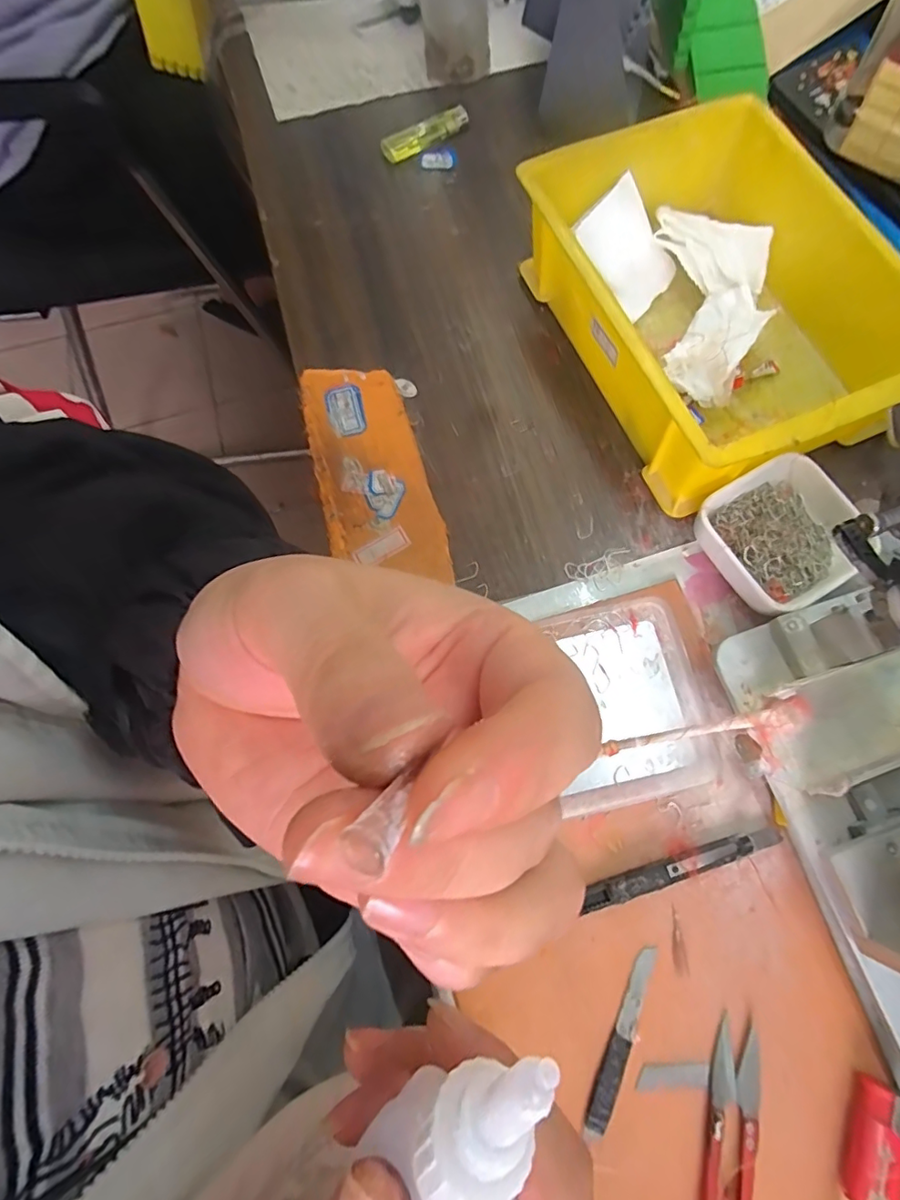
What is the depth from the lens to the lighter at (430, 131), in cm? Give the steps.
Opposite edges: (383, 155), (468, 116)
Actual size across the line of sight ≈ 8.0 cm
Apparent size = √((468 - 383)² + (155 - 116)²) = 94 px
Focal length ≈ 520 px
Depth = focal length × actual size / apparent size = 520 × 8.0 / 94 = 44.3 cm
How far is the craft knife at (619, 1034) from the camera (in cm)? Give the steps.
Opposite edges: (648, 946), (588, 1144)
Actual size across the line of sight ≈ 9.7 cm
Apparent size = √((648 - 588)² + (1144 - 946)²) = 207 px
Depth = focal length × actual size / apparent size = 520 × 9.7 / 207 = 24.4 cm
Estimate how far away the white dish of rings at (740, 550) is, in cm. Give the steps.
Opposite edges: (735, 478), (822, 600)
Actual size across the line of sight ≈ 9.0 cm
Apparent size = √((822 - 735)² + (600 - 478)²) = 150 px
Depth = focal length × actual size / apparent size = 520 × 9.0 / 150 = 31.2 cm
